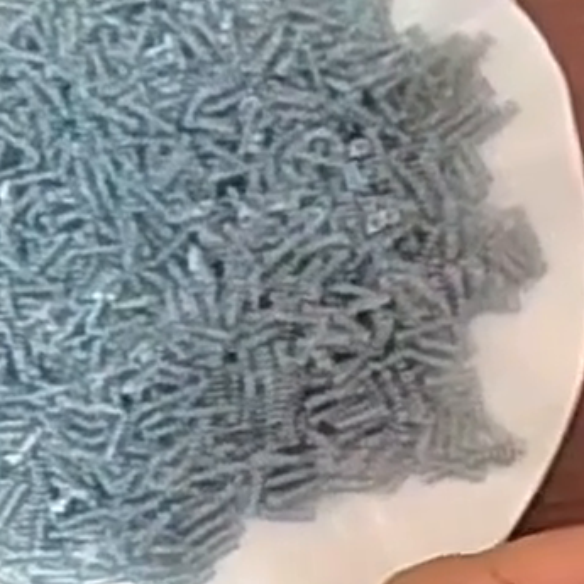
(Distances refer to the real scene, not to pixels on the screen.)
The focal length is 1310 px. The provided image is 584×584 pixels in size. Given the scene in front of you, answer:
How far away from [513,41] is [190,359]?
0.100m

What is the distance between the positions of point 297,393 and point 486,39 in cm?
8.9

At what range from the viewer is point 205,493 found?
0.295m

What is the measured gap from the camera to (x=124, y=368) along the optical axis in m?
0.299

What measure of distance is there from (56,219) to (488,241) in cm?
9.9

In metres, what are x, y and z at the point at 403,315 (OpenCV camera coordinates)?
(0.024, 0.005, 0.289)

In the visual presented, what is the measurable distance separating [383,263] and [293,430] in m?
0.042

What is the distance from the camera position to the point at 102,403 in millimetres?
298

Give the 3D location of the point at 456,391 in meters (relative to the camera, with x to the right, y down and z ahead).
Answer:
(0.036, 0.022, 0.287)

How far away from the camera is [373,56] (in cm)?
29.7

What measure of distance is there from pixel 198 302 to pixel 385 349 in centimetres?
4.4

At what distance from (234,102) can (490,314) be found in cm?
7.4

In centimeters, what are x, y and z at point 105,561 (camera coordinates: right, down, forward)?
(-4.2, 6.1, 29.3)

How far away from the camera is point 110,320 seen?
304mm

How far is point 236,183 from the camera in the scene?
302 mm

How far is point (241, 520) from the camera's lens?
294 mm

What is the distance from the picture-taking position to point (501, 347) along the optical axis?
11.26 inches

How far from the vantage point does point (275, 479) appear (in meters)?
0.295
